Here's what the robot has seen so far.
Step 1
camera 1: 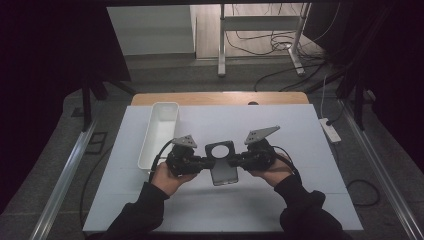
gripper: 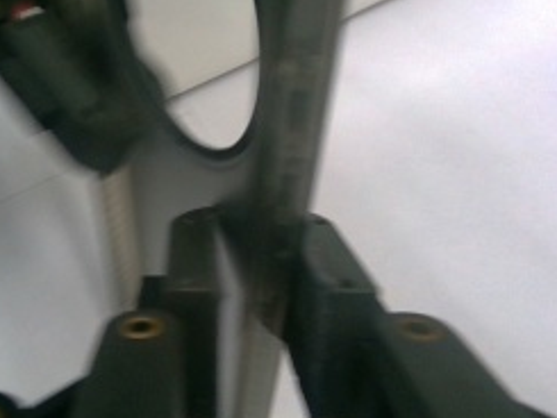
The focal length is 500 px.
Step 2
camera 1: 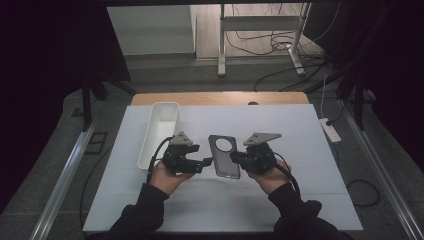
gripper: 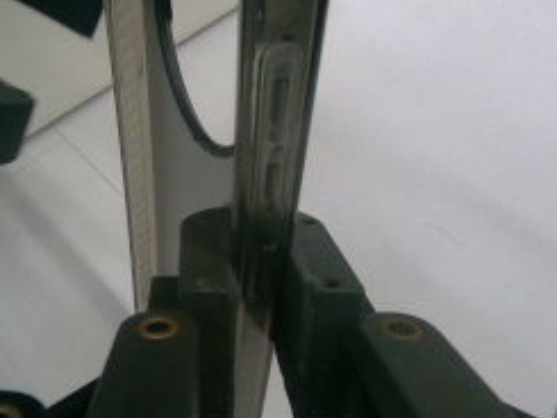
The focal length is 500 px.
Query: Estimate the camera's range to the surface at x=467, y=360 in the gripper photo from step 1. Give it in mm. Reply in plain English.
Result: Roughly 69 millimeters.
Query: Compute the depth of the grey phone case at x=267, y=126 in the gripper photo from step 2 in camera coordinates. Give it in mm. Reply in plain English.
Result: It's about 71 millimeters away.
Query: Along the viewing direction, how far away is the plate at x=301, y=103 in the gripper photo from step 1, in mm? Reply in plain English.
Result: 72 millimeters.
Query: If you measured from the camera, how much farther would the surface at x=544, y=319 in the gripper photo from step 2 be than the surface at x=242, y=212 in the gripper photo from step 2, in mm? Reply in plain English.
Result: 146 millimeters more distance.
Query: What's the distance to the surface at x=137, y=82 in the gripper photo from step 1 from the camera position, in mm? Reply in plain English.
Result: I'd say 113 millimeters.
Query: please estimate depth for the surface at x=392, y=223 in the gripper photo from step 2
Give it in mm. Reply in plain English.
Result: It's about 253 millimeters away.
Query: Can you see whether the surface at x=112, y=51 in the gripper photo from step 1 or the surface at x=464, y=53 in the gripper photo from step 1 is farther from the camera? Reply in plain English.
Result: I think the surface at x=464, y=53 in the gripper photo from step 1.
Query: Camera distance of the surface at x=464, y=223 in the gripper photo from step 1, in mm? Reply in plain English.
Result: The depth is 242 millimeters.
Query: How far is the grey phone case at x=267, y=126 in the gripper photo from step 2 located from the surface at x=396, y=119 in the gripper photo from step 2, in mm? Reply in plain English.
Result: 235 millimeters or so.
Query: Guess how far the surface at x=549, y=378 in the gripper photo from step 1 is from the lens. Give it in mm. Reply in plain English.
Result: The surface at x=549, y=378 in the gripper photo from step 1 sits about 201 millimeters away.
